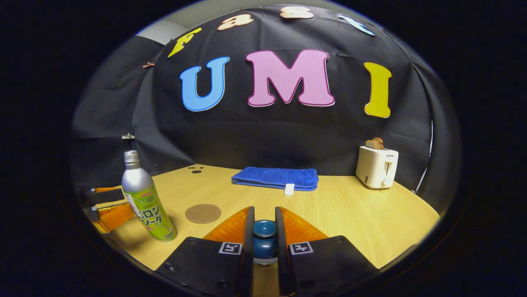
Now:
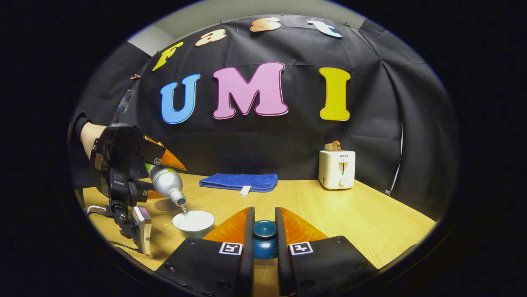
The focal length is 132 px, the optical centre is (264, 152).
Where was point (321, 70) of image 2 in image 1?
[365, 64]
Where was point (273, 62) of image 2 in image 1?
[316, 49]
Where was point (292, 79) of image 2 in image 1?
[337, 70]
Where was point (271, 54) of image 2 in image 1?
[311, 41]
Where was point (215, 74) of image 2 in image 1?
[248, 57]
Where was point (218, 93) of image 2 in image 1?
[253, 77]
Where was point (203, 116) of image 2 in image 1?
[234, 103]
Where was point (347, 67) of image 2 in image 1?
[387, 64]
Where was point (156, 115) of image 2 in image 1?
[175, 102]
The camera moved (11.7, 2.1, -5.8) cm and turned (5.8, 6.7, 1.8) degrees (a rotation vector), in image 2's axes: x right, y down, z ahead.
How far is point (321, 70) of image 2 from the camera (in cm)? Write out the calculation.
In image 1: (365, 64)
Lens distortion: too large to triangulate
Estimated depth ≈ 47.4 cm
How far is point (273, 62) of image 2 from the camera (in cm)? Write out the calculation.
In image 1: (316, 49)
Lens distortion: too large to triangulate
Estimated depth ≈ 50.7 cm
